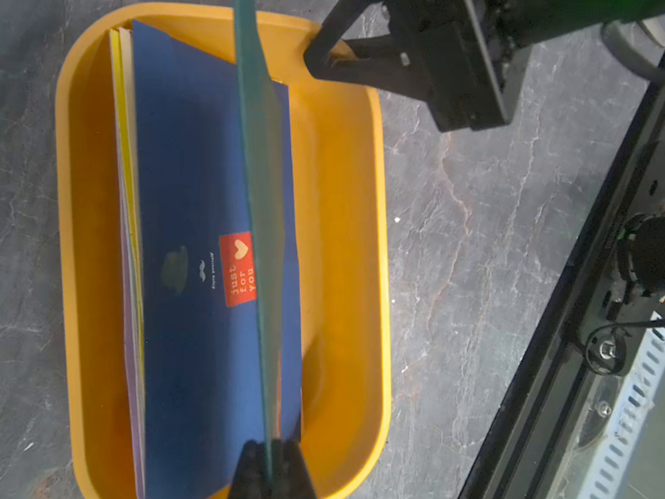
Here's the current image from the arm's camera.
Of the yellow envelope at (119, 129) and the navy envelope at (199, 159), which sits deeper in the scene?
The navy envelope.
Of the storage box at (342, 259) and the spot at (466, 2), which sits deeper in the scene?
The storage box at (342, 259).
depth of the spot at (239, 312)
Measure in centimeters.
19.8 centimeters.
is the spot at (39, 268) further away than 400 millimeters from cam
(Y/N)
N.
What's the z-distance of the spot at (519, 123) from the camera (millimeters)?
359 millimeters.
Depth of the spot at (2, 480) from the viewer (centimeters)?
19.7 centimeters.
